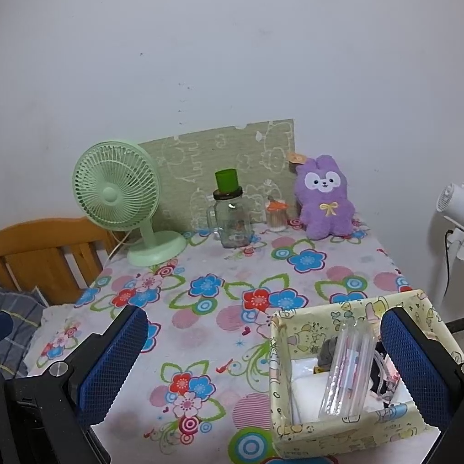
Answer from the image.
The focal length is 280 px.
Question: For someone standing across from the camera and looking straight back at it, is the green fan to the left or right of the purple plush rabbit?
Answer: Right

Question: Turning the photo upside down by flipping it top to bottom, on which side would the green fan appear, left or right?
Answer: Left

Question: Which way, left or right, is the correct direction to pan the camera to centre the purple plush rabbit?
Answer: Right

